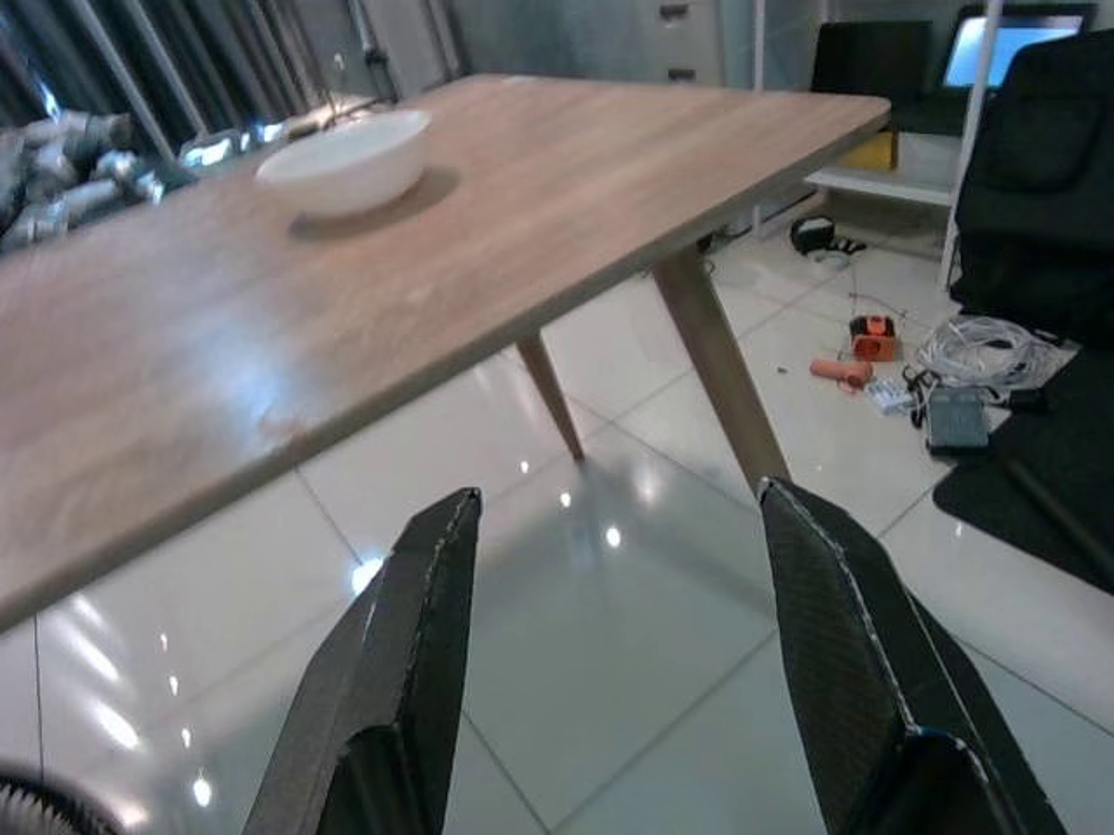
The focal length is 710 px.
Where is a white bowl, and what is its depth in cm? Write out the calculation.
Location: (350, 169)
Endpoints: (274, 194), (423, 145)
Size in the image = √((423 − 274)² + (194 − 145)²) = 157 px
True size ≈ 12.6 cm
Depth = focal length × true size ÷ size in the image = 710 × 12.6 ÷ 157 = 57.0 cm
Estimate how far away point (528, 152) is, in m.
0.613
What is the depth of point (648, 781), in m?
0.847
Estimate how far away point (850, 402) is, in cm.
131.4
